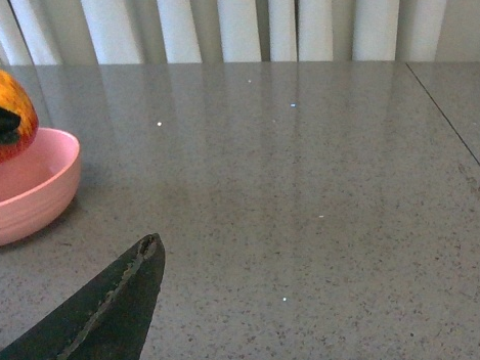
how far sideways is the apple at (26, 110) from the tool tip
a) 0.189 meters left
b) 0.189 meters right
a
How far ahead of the fingertips is the apple at (26, 110), measured along the gripper's pointing direction?
a) 0.107 meters
b) 0.184 meters
c) 0.538 meters
d) 0.315 meters
b
